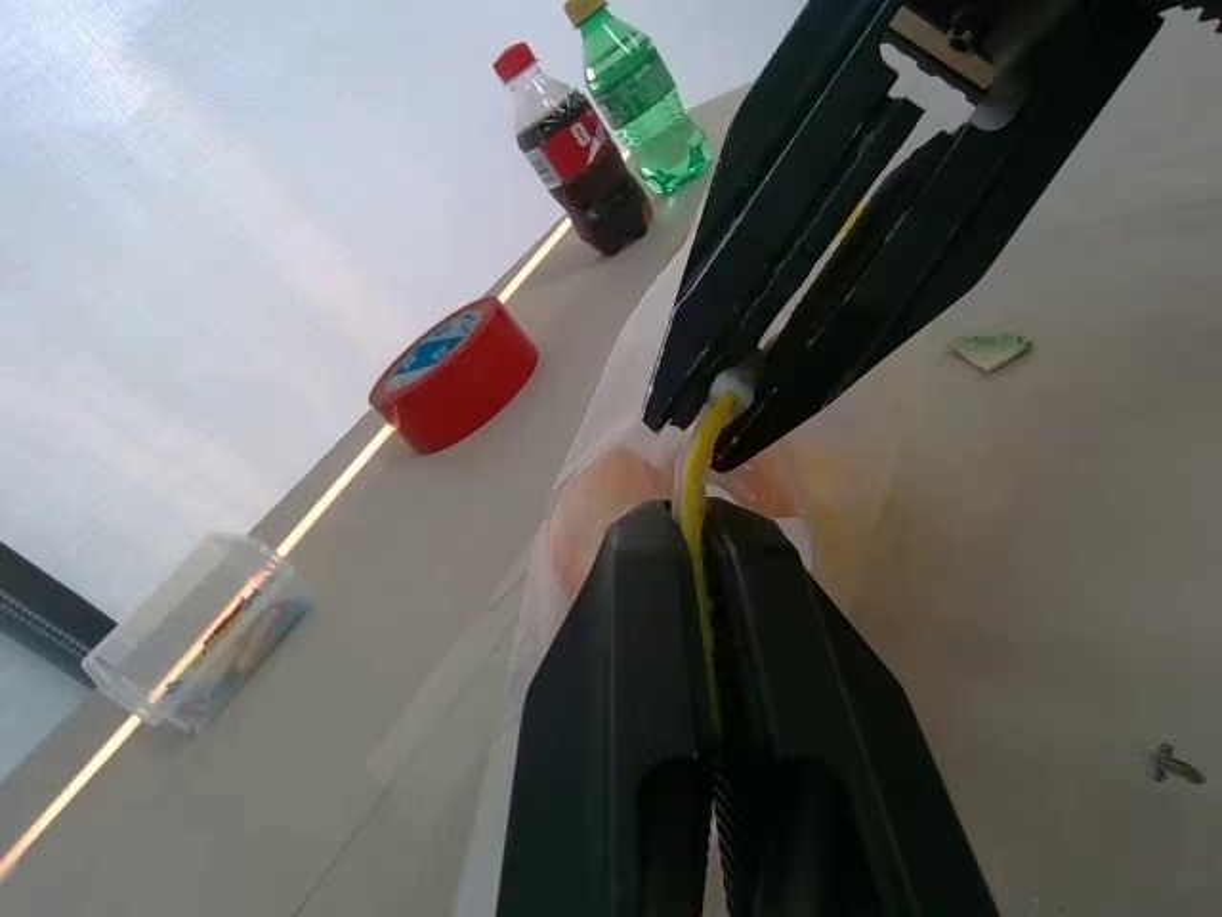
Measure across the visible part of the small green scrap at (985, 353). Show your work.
Real span ≈ 2.2 cm
Endpoints: (957, 355), (1030, 351)
Span in the image = √((1030 − 957)² + (355 − 351)²) = 73 px
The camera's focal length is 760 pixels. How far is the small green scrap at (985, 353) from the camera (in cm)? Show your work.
Distance from the camera = focal length × real span ÷ span in the image = 760 × 2.2 ÷ 73 = 22.9 cm
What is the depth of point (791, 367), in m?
0.104
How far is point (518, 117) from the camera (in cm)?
54.9
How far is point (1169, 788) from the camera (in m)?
0.131
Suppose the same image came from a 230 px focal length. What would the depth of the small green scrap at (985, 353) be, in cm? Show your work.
Distance from the camera = focal length × real span ÷ span in the image = 230 × 2.2 ÷ 73 = 6.9 cm
